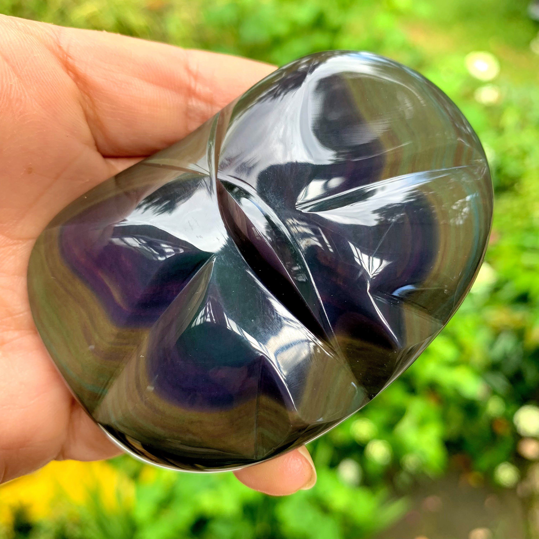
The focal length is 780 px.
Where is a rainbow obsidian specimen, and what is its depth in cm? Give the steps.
Position in the image: (267, 265)
Edge pixels: (76, 394), (468, 126)
Size in pixels = √((468 − 76)² + (394 − 126)²) = 475 px
Actual size ≈ 10.0 cm
Depth = focal length × actual size ÷ size in pixels = 780 × 10.0 ÷ 475 = 16.4 cm
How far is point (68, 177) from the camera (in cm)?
19.7
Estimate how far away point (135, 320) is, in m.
0.165
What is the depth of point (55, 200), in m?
0.197
